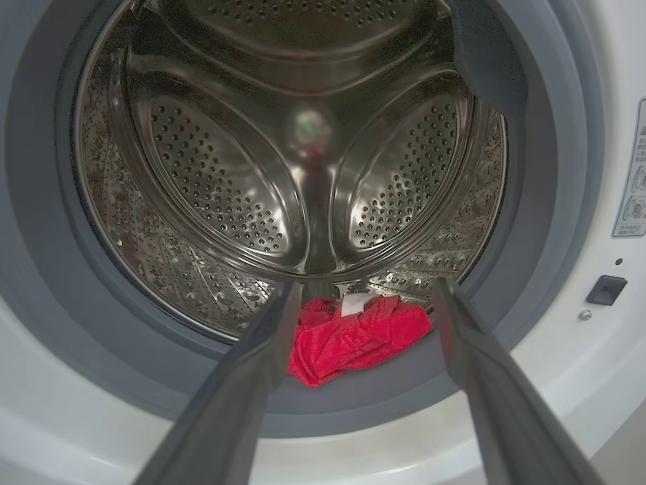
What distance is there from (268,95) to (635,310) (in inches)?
18.94

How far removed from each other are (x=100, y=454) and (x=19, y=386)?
79 mm

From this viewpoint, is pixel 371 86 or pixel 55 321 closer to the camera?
pixel 55 321

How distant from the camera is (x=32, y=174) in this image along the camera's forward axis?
0.19 meters

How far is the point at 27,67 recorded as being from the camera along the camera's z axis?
0.502 feet

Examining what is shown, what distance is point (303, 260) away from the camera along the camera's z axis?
625 mm

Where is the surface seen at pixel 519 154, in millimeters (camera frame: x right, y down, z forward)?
(123, -55, 198)

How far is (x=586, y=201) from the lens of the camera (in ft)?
0.57

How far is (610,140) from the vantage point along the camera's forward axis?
0.16 metres

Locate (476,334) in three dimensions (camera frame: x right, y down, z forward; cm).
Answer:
(3.7, 2.3, 7.6)

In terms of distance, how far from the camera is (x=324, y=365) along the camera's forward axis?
0.27 m

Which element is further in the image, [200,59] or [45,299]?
[200,59]

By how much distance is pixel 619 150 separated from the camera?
0.16 metres

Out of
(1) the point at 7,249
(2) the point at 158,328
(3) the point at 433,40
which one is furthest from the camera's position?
(3) the point at 433,40

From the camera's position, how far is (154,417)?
24.7 cm

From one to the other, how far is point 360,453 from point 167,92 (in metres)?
0.51

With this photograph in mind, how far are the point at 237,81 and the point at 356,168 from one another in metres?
0.20

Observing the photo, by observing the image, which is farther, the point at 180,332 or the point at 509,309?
the point at 180,332

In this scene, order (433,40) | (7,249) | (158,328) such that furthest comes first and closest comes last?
(433,40) > (158,328) > (7,249)

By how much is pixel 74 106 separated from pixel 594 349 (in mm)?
395

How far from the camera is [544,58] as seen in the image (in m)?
0.14

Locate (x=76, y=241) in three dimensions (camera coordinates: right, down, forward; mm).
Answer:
(-160, 0, 236)

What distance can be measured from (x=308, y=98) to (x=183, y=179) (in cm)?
23.2
